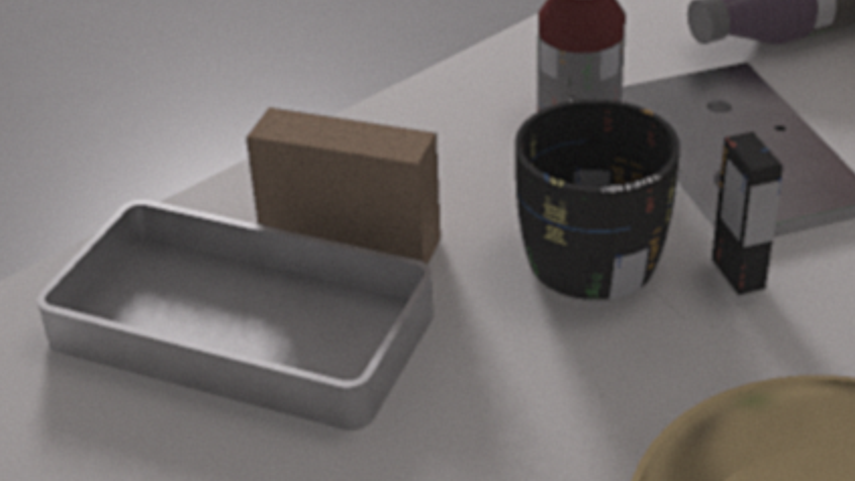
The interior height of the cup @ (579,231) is 7.1 centimeters.
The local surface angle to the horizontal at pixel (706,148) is 0°.
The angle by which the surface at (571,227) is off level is 88°.
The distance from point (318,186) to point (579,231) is 14.1 centimeters.
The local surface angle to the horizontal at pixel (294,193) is 90°.
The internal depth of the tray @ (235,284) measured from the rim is 2.5 centimeters.
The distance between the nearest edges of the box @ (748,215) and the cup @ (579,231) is 2.1 centimeters.
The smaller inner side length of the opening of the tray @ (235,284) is 8.9 centimeters.
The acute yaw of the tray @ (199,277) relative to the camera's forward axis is 67°.
